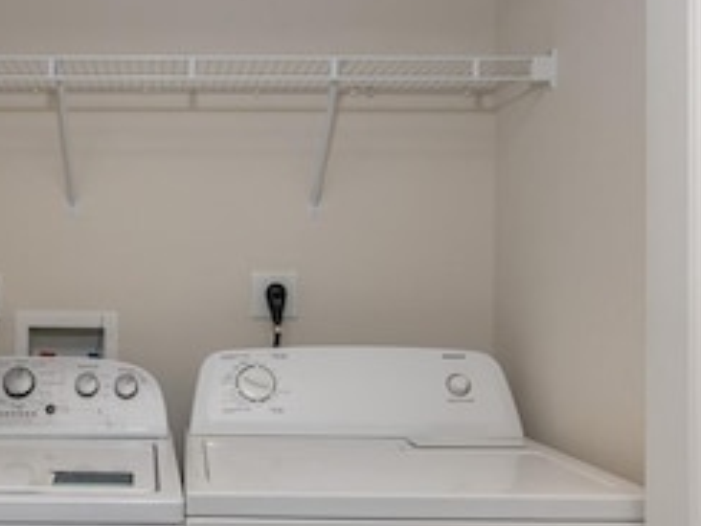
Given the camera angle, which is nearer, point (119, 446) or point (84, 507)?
point (84, 507)

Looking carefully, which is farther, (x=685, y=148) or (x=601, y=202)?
(x=601, y=202)

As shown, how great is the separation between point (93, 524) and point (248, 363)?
743mm

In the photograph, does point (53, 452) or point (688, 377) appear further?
point (53, 452)

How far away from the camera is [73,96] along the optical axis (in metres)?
2.27

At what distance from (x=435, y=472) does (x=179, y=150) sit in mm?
1154

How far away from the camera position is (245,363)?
213 cm

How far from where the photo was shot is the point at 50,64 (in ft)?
6.83

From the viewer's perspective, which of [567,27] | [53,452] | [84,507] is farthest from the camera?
[567,27]

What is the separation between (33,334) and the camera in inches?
88.6

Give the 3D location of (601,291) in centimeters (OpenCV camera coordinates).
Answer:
(51, 7, 198)

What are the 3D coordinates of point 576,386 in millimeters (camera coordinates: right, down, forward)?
(486, 288, 2086)

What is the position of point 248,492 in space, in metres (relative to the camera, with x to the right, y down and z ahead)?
(-0.20, 0.43, 1.53)

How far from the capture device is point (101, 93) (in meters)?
2.29

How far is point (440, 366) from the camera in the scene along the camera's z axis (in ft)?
7.31

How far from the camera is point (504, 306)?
252 cm

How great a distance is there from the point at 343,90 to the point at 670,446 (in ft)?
4.25

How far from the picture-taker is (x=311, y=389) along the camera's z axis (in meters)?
2.13

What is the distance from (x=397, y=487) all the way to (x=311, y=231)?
995mm

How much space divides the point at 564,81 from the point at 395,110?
50 cm

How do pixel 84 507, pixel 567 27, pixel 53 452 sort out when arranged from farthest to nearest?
pixel 567 27
pixel 53 452
pixel 84 507

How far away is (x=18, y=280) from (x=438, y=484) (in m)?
1.30

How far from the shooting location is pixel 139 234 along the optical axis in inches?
92.4
